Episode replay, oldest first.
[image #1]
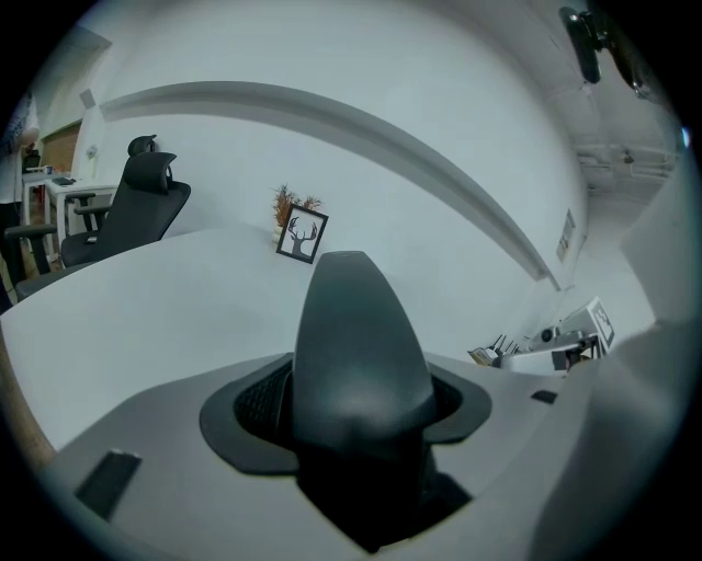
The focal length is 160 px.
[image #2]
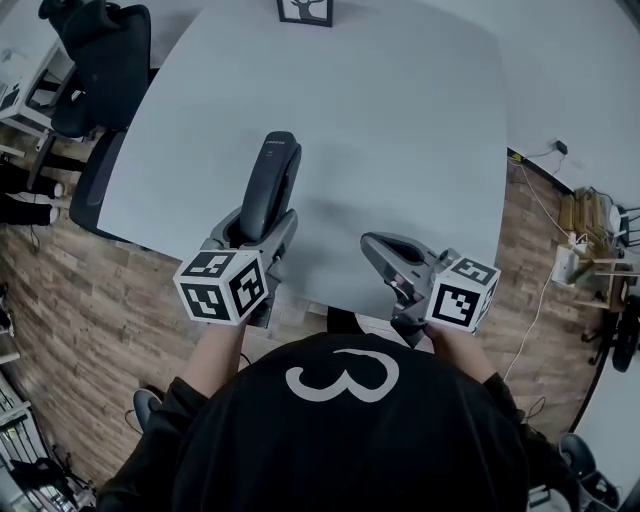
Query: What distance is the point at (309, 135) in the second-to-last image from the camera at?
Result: around 63.8 cm
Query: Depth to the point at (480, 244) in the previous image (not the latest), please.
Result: around 96.0 cm
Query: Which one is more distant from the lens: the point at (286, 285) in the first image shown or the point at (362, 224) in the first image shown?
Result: the point at (362, 224) in the first image shown
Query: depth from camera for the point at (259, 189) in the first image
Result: around 70.4 cm
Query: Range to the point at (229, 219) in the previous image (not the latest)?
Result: around 73.5 cm
